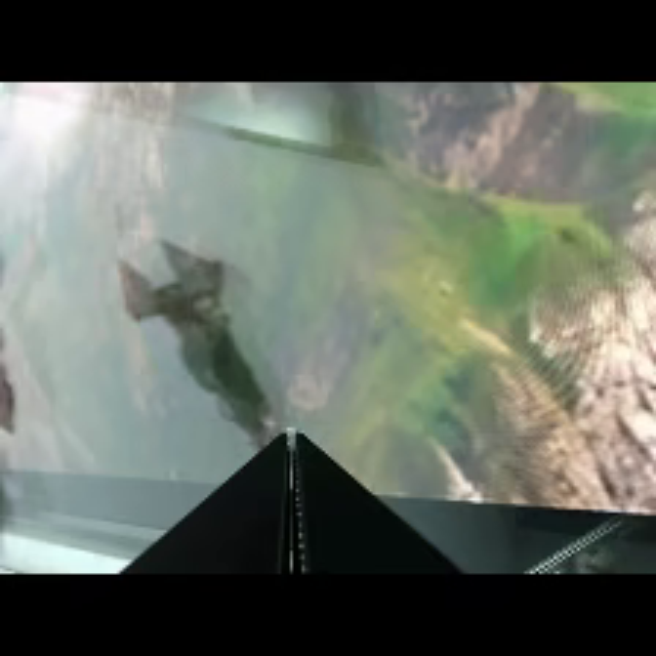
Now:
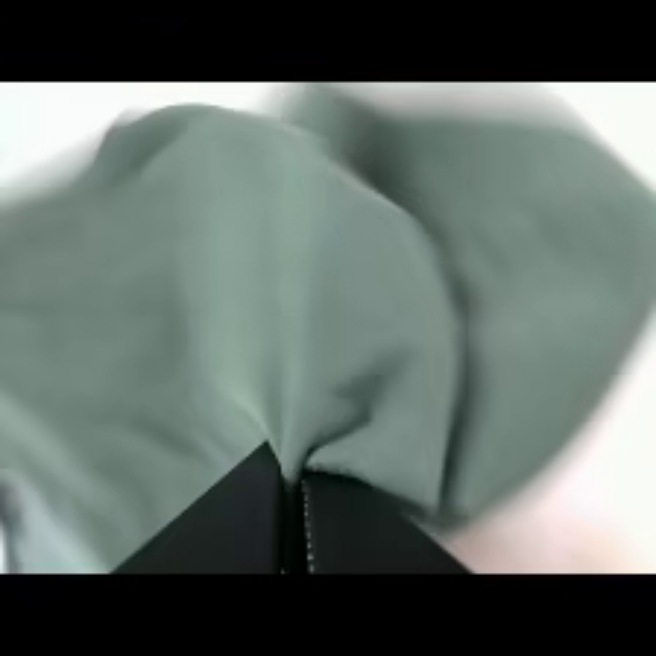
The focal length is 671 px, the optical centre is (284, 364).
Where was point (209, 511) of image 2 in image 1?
on the gripper
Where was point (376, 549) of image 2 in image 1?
on the gripper
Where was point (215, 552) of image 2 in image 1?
on the gripper
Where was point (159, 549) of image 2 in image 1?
on the gripper
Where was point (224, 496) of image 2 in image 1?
on the gripper
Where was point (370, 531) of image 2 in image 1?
on the gripper
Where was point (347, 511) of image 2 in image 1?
on the gripper
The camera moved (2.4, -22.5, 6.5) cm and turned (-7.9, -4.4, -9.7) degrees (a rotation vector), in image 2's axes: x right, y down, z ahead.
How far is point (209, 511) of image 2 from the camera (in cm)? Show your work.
Match in image 1: it moves with the camera, so can't triangulate
Depth by eye ≈ 14.3 cm
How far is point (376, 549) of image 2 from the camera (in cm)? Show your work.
Match in image 1: it moves with the camera, so can't triangulate
Depth by eye ≈ 12.8 cm
